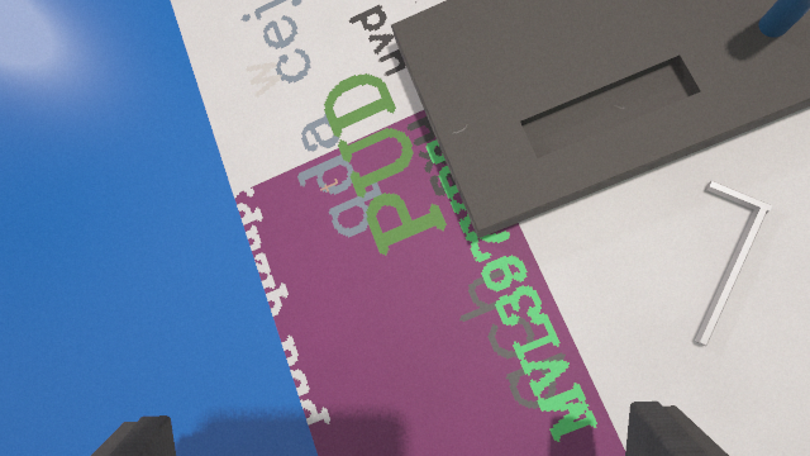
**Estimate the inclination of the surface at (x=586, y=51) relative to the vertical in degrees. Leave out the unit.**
90

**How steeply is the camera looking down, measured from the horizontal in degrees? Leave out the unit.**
76

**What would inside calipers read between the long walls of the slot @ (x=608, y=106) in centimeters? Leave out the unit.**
1.3

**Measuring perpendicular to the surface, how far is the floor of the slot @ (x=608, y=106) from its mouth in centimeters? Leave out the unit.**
0.5

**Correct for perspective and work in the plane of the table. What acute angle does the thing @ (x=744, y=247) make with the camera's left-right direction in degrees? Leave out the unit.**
62

